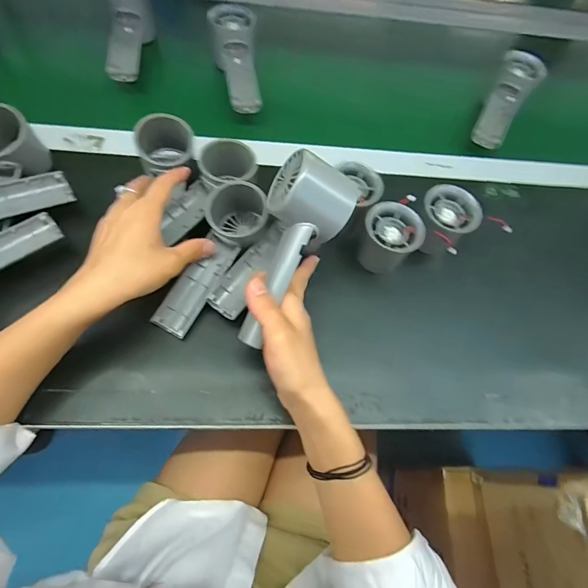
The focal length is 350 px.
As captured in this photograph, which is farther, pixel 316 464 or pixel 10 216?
pixel 10 216

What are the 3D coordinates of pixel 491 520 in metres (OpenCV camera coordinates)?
(0.317, 0.367, 0.545)

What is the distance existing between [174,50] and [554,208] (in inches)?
23.38

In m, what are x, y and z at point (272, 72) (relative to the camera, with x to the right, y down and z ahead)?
(-0.045, -0.430, 0.739)

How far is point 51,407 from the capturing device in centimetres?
29.4

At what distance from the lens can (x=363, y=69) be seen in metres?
0.759

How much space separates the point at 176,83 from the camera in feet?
1.980

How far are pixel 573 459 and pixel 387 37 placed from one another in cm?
77.7

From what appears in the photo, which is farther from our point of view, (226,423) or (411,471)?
(411,471)

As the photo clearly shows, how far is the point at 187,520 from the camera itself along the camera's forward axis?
375mm

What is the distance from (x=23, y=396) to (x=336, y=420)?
0.246m

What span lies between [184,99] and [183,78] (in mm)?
30

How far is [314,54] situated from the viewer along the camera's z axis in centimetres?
73.5

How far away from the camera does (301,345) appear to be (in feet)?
0.838

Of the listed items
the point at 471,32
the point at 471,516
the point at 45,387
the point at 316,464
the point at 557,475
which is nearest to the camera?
the point at 316,464

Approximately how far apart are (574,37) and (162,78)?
0.677 metres

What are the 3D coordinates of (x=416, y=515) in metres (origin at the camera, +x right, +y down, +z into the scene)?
(0.218, 0.399, 0.604)

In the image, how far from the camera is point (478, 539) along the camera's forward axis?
22.15 inches

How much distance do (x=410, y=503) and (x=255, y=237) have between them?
569 millimetres

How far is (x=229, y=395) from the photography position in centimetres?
31.7

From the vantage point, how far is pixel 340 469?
0.867 ft

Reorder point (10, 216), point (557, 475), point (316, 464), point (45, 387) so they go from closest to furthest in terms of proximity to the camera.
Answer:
point (316, 464), point (45, 387), point (10, 216), point (557, 475)

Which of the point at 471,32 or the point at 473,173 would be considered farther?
the point at 471,32
